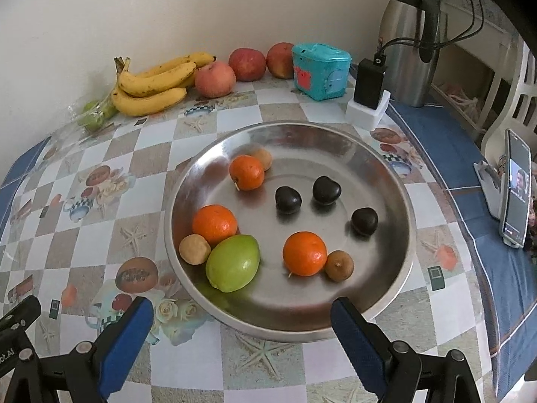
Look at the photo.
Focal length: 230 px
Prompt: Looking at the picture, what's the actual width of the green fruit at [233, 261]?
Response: About 4.5 cm

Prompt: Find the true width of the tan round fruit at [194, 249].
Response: About 2.5 cm

